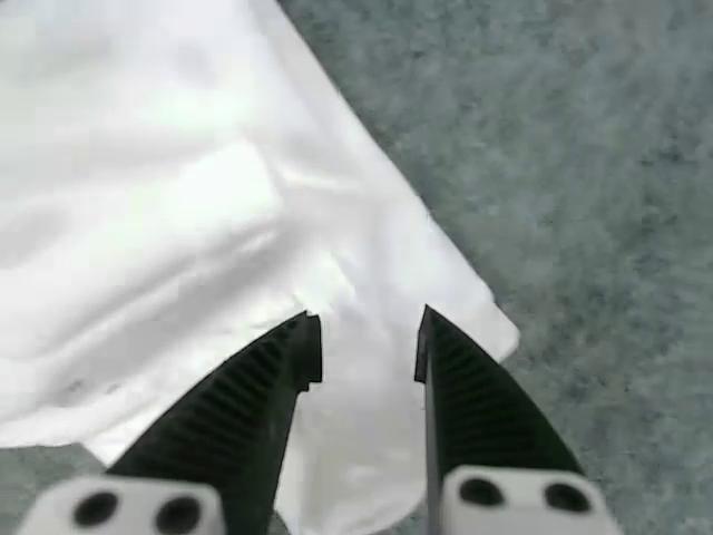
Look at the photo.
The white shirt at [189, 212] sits 15.3 centimetres from the camera.
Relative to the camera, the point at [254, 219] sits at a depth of 15.1 centimetres.
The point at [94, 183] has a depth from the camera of 15.1 centimetres.
